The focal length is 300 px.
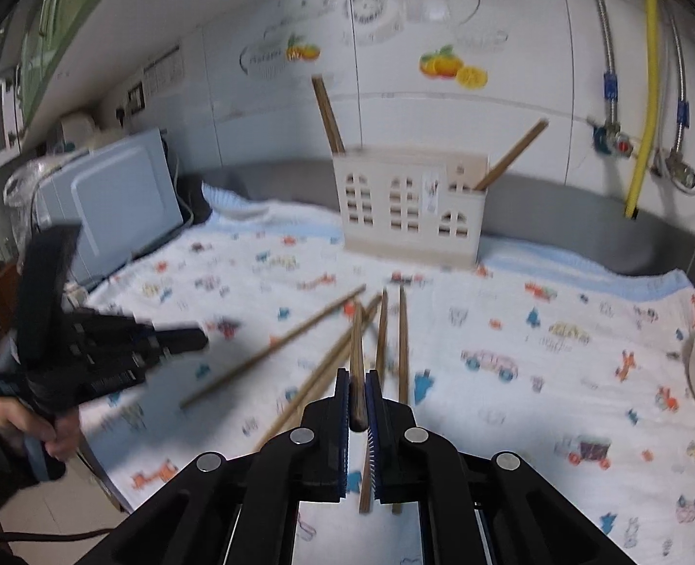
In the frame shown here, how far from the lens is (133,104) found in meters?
0.572

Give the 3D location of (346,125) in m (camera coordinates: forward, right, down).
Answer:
(0.449, -0.003, -0.262)

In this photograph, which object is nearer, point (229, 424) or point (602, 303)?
point (229, 424)

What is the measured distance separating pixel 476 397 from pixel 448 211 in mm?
214

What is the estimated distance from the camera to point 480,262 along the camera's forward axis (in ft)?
1.257

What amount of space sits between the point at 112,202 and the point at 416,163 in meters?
0.557

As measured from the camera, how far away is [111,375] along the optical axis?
0.423 ft

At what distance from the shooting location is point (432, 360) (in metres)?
0.255

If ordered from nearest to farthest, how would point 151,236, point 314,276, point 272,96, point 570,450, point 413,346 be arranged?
point 570,450 → point 413,346 → point 314,276 → point 272,96 → point 151,236

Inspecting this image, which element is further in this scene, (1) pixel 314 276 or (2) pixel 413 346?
(1) pixel 314 276

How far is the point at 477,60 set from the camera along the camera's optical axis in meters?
0.309

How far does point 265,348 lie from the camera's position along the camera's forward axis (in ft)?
0.939

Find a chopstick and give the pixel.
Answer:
(357, 347)

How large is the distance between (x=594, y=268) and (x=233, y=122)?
0.708m

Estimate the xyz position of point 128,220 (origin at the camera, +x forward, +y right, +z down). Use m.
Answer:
(0.490, -0.451, -0.136)

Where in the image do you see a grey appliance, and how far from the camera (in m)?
[121,201], 0.462 m

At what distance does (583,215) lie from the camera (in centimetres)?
34.1

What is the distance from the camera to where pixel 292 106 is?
1.511 ft

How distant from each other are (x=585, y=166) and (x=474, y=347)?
342 millimetres
